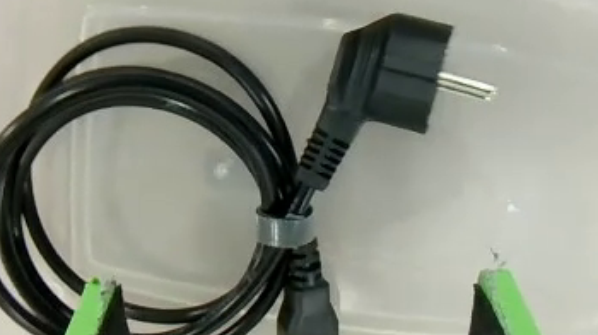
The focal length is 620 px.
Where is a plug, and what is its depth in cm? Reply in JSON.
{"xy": [388, 76], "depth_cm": 19.3}
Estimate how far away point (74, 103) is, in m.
0.205
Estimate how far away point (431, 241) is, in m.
0.244
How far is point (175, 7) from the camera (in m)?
0.229
